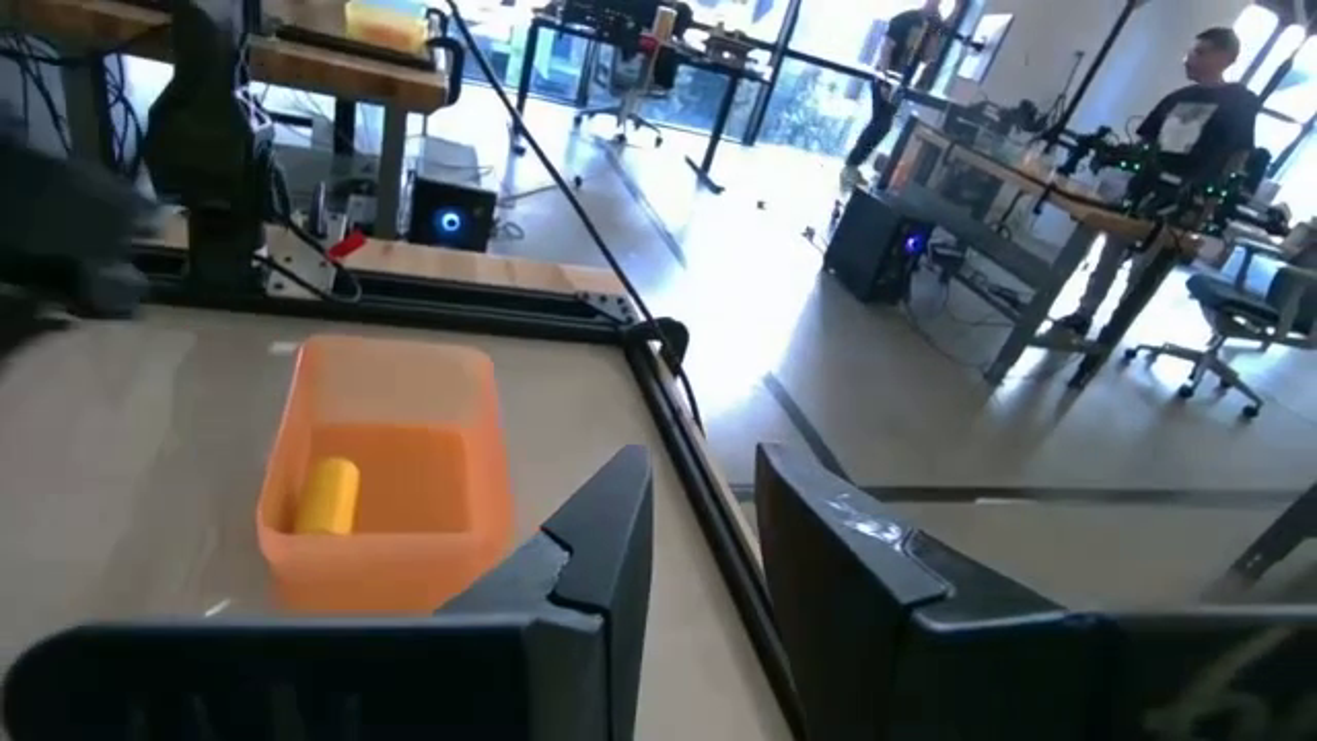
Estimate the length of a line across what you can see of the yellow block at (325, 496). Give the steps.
True span ≈ 3.2 cm
Endpoints: (303, 493), (357, 502)
Span in the image = √((357 − 303)² + (502 − 493)²) = 55 px
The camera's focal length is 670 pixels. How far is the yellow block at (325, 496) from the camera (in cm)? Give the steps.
Depth = focal length × true span ÷ span in the image = 670 × 3.2 ÷ 55 = 39.0 cm
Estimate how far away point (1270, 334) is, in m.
3.29
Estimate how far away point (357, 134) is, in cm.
279.2
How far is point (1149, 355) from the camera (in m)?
3.84
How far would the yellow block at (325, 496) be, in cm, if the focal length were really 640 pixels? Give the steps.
Depth = focal length × true span ÷ span in the image = 640 × 3.2 ÷ 55 = 37.2 cm
